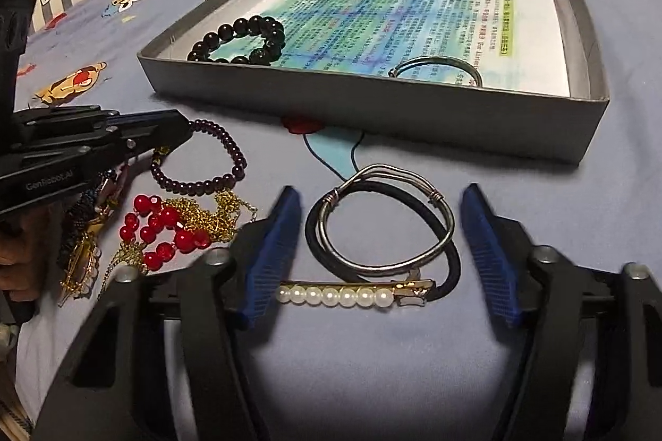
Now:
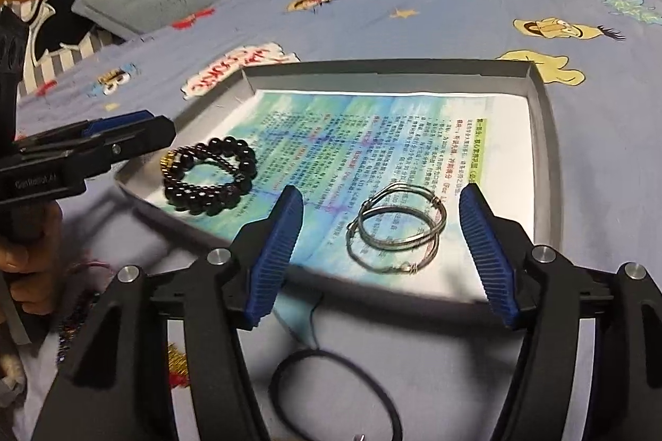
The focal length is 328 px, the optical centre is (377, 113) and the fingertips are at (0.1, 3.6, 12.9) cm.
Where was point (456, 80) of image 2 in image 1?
out of view
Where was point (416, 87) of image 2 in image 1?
out of view
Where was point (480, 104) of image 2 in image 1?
out of view
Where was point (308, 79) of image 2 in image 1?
out of view
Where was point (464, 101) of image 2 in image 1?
out of view
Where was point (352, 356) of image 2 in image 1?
[399, 186]
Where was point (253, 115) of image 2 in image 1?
[281, 3]
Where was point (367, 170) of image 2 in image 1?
[402, 33]
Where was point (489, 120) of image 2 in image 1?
out of view
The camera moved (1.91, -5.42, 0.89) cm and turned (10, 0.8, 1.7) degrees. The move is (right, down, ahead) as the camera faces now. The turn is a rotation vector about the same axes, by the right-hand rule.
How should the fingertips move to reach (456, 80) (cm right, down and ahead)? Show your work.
Match in image 1: out of view, so can't triangulate
Depth by eye ≈ 26.2 cm
Right of the camera = (x − centre x) × depth / focal length = (456 − 377) × 26.2 / 328 = 6.3 cm
Down from the camera = (y − centre y) × depth / focal length = (80 − 113) × 26.2 / 328 = -2.6 cm
From the fingertips = (right, down, depth) − fingertips = (6.3, -2.6, 26.2) − (0.1, 3.6, 12.9) = (6.2, -6.2, 13.3) cm
Between the fingers? no
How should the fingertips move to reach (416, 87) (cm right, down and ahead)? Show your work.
Match in image 1: out of view, so can't triangulate
Depth by eye ≈ 27.7 cm
Right of the camera = (x − centre x) × depth / focal length = (416 − 377) × 27.7 / 328 = 3.3 cm
Down from the camera = (y − centre y) × depth / focal length = (87 − 113) × 27.7 / 328 = -2.2 cm
From the fingertips = (right, down, depth) − fingertips = (3.3, -2.2, 27.7) − (0.1, 3.6, 12.9) = (3.2, -5.8, 14.8) cm
Between the fingers? no
